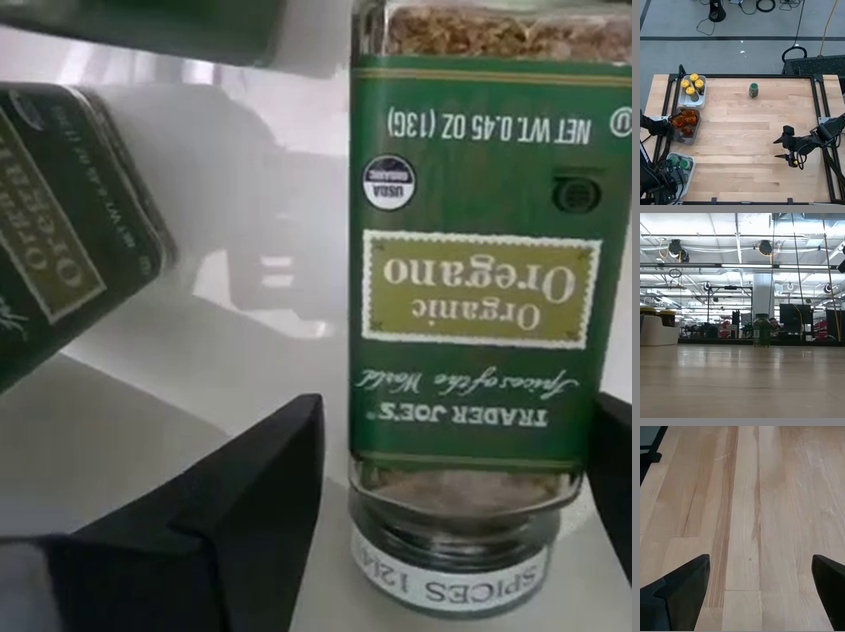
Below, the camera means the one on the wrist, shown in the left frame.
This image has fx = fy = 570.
whats the distance gripper tips -> the oregano jar at pixel [479, 264]
(Unit: centimetres) Use a full sentence. The Euclidean distance from the gripper fingertips to the oregano jar at pixel [479, 264] is 3.9 centimetres.
